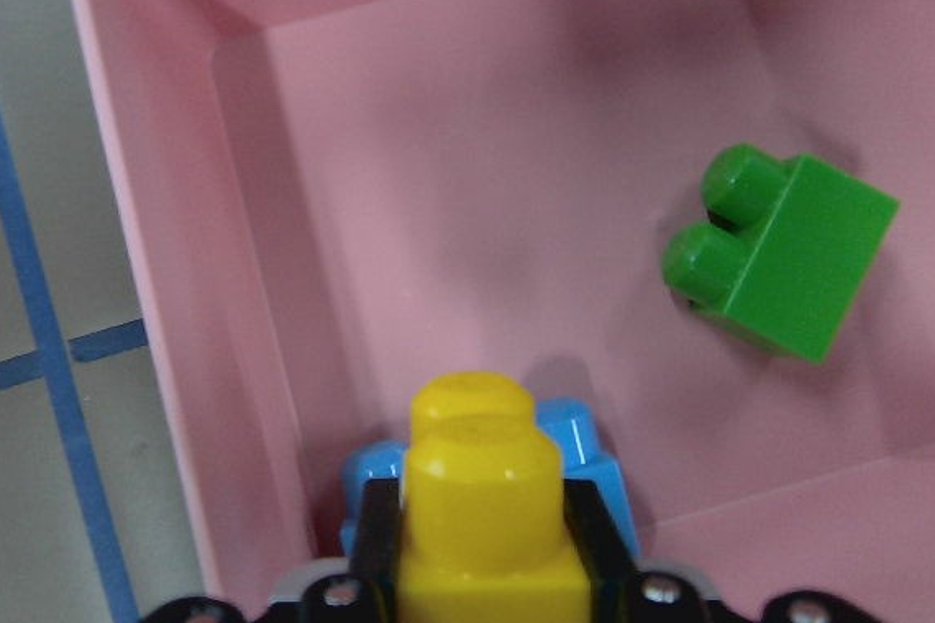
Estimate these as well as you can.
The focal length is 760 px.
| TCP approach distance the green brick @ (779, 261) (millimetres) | 102 |
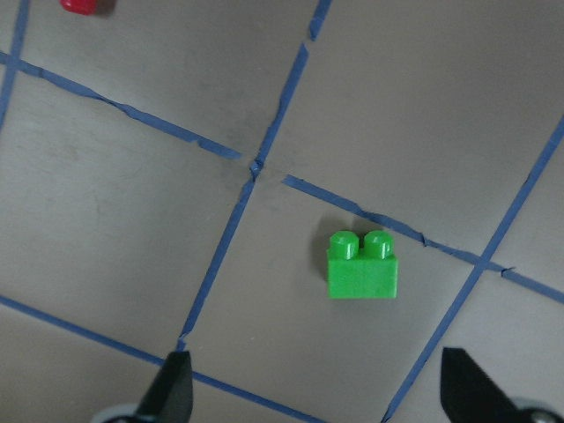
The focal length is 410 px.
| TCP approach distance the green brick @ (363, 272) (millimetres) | 213 |
